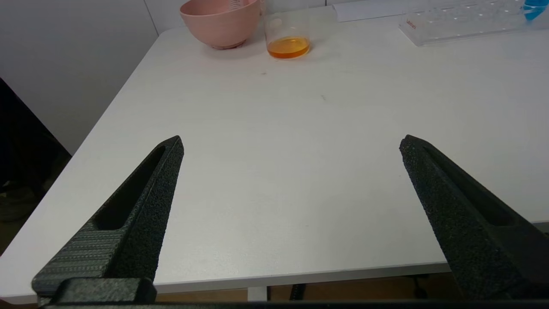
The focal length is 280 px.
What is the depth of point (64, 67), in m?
0.692
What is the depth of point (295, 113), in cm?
34.6
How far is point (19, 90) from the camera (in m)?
0.722
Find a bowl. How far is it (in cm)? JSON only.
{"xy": [221, 21], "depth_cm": 45.9}
